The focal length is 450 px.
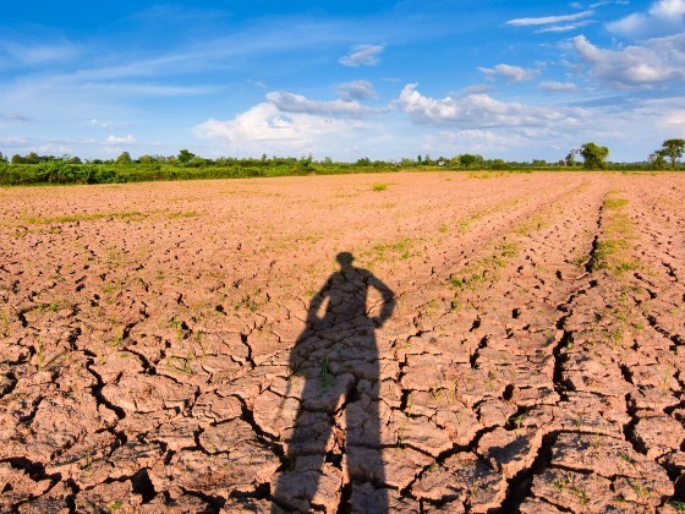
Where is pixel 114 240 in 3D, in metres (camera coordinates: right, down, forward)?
(-4.85, -0.35, 9.16)

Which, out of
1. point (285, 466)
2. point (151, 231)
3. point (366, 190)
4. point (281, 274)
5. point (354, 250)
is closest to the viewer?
point (285, 466)

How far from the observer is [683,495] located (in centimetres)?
258

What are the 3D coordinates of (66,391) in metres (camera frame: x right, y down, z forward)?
(-2.16, 1.05, 3.35)

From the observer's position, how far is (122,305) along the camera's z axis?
5.27 metres

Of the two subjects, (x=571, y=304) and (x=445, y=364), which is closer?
(x=445, y=364)

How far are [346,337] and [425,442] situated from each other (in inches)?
66.8

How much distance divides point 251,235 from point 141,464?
25.3 feet

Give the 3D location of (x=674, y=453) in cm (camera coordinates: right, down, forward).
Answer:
(199, 118, 288)

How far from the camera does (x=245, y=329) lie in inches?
187

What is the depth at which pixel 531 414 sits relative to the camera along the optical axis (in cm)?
328

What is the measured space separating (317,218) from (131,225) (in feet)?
16.6

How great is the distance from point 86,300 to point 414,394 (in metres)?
4.22

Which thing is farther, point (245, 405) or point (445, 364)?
point (445, 364)

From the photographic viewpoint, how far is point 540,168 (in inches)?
2984

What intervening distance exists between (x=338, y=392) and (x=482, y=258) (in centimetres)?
515

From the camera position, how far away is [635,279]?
6.56 metres

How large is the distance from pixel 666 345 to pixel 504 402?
203cm

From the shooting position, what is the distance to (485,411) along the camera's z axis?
3.31 m

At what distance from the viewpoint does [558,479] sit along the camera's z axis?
8.63ft

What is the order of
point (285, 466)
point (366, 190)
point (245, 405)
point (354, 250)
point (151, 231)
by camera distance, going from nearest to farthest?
point (285, 466) → point (245, 405) → point (354, 250) → point (151, 231) → point (366, 190)

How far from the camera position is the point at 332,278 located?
262 inches

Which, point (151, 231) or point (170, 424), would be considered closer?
point (170, 424)
